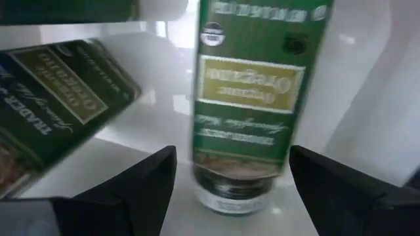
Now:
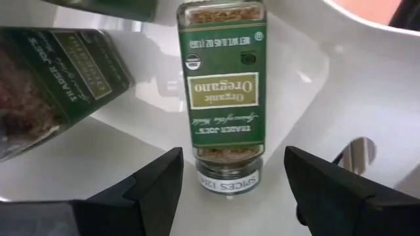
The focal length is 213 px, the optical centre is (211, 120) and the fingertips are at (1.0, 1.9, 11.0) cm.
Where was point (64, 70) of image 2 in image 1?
[30, 97]
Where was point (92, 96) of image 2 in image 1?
[78, 121]
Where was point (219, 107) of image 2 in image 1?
[237, 106]
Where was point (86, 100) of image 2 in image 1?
[68, 128]
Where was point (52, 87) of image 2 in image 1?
[8, 124]
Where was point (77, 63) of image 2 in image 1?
[51, 84]
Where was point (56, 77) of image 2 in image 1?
[16, 108]
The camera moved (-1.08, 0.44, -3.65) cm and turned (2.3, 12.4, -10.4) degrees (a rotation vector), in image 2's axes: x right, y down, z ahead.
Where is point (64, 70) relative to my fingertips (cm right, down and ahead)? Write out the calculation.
In image 1: (30, 97)
Lens distortion: small
Corrected for the turn = (30, 97) rotated by (-2.3, -12.4, 10.4) degrees = (-58, 56)
Parallax in x = -58 - 64 = -122 px
Pixels from centre = -58 - 211 = -269 px
Depth = (focal length * move right - pixels from centre * move ahead) / parallax = (213 * (-1.08) - (-269) * (-3.65)) / (-122) = (-230.04 - 981.85) / (-122) = -1211.89 / (-122) = 9.9 cm
Right of the camera = (x - centre x) * depth / focal length = (64 - 211) * 9.9 / 213 = -6.8 cm
Down from the camera = (y - centre y) * depth / focal length = (70 - 120) * 9.9 / 213 = -2.3 cm
From the fingertips = (right, down, depth) - fingertips = (-6.8, -2.3, 9.9) - (1.0, 1.9, 11.0) = (-7.8, -4.2, -1.1) cm
Between the fingers? no
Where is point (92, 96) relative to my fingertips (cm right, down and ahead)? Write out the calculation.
In image 1: (78, 121)
Lens distortion: small
Corrected for the turn = (78, 121) rotated by (-2.3, -12.4, 10.4) degrees = (5, 97)
Parallax in x = 5 - 92 = -87 px
Pixels from centre = 5 - 211 = -206 px
Depth = (focal length * move right - pixels from centre * move ahead) / parallax = (213 * (-1.08) - (-206) * (-3.65)) / (-87) = (-230.04 - 751.9) / (-87) = -981.94 / (-87) = 11.3 cm
Right of the camera = (x - centre x) * depth / focal length = (92 - 211) * 11.3 / 213 = -6.3 cm
Down from the camera = (y - centre y) * depth / focal length = (96 - 120) * 11.3 / 213 = -1.3 cm
From the fingertips = (right, down, depth) - fingertips = (-6.3, -1.3, 11.3) - (1.0, 1.9, 11.0) = (-7.3, -3.2, 0.3) cm
Between the fingers? no
